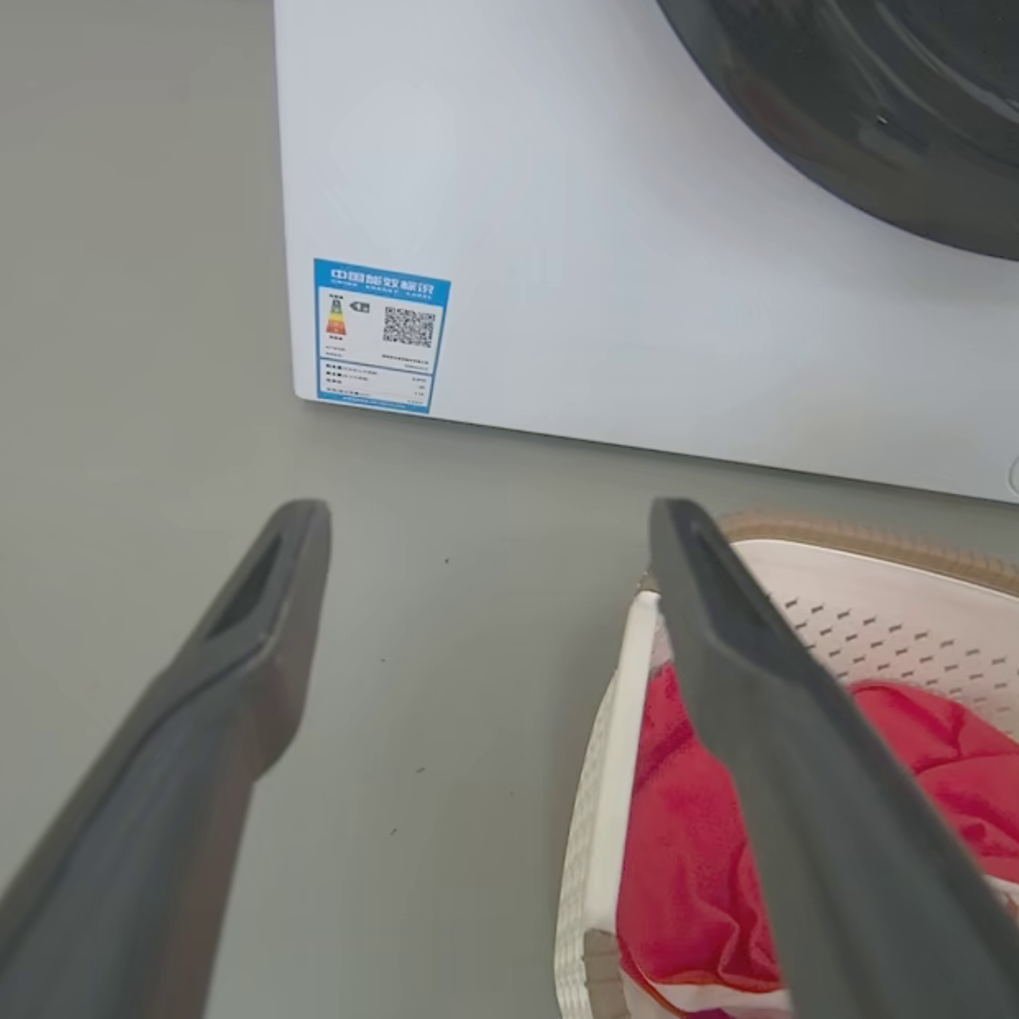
- Width of the blue-edged label at pixel 378,307 please. (Unit: millimeters) No need to be exact.
- ~63 mm
- Depth to the blue-edged label at pixel 378,307, please. (Unit: millimeters) No need to be exact.
- ~395 mm
